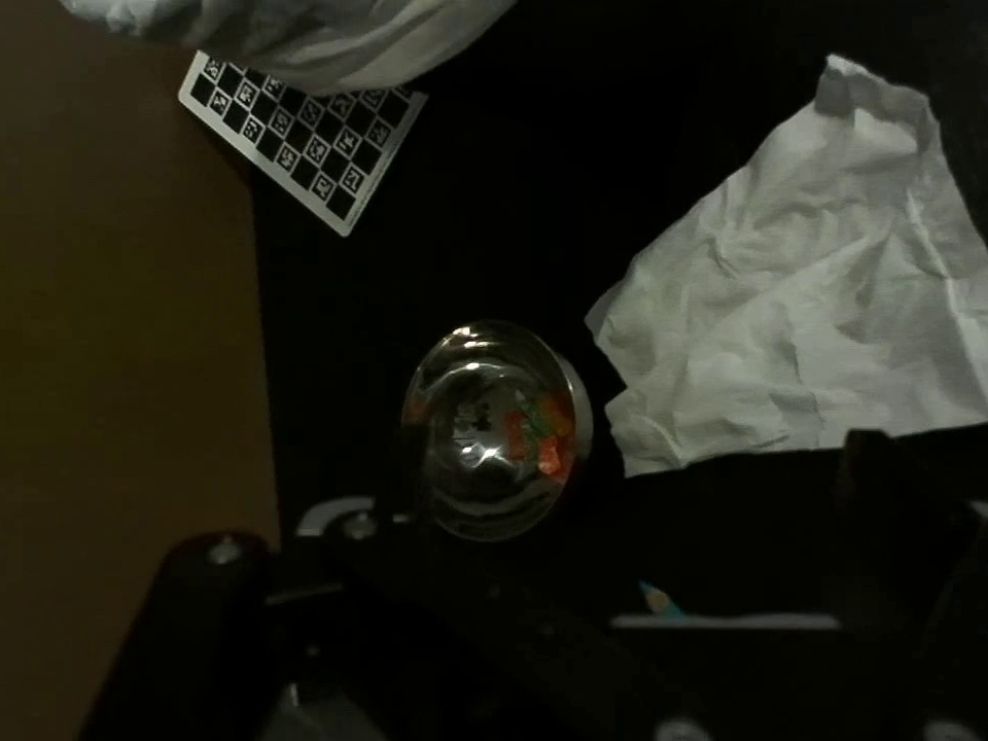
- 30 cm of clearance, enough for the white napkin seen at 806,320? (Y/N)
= Y.
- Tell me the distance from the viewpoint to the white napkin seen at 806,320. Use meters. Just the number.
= 0.364
